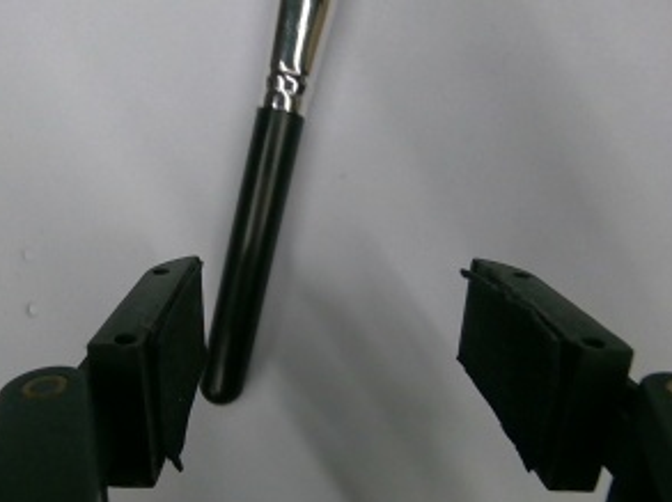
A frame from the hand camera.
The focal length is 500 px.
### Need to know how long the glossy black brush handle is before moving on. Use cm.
7.4 cm

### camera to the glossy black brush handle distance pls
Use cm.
11.9 cm

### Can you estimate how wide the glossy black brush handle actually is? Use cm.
1.0 cm

